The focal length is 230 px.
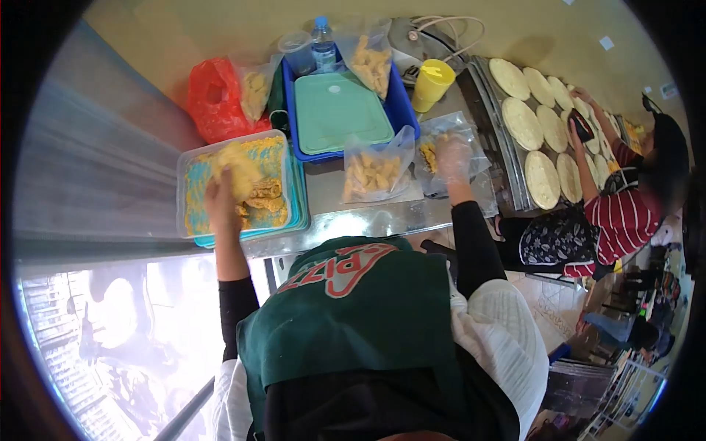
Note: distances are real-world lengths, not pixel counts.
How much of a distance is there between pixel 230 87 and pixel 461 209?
639 millimetres

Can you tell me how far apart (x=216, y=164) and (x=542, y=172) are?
918 mm

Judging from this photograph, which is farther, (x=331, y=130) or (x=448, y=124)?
(x=448, y=124)

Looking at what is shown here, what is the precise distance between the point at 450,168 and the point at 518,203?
0.370 meters

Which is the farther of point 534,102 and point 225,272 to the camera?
point 534,102

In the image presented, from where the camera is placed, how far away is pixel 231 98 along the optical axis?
484 millimetres

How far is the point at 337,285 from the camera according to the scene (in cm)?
23.3

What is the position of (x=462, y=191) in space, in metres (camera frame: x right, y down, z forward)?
(0.215, -0.064, 0.423)

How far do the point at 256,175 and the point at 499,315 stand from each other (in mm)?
398

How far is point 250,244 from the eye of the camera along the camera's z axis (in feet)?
1.887

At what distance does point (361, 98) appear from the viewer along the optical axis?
54.2 cm

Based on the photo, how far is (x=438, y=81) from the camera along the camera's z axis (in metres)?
0.468

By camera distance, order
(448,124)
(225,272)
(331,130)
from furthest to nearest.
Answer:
(448,124), (331,130), (225,272)

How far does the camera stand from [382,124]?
19.99 inches

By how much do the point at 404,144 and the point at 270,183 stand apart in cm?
29.2

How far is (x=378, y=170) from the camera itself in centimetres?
53.0

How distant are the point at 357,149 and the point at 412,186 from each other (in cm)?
21.8

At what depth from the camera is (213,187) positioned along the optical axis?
309 mm

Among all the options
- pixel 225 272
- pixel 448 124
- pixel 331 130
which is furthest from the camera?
pixel 448 124

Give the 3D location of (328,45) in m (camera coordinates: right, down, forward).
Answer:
(-0.081, -0.495, 0.480)

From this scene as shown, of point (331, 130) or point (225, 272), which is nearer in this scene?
point (225, 272)

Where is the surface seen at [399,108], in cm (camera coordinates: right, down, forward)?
(11.1, -29.9, 52.7)

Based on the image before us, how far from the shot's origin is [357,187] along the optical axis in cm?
53.6
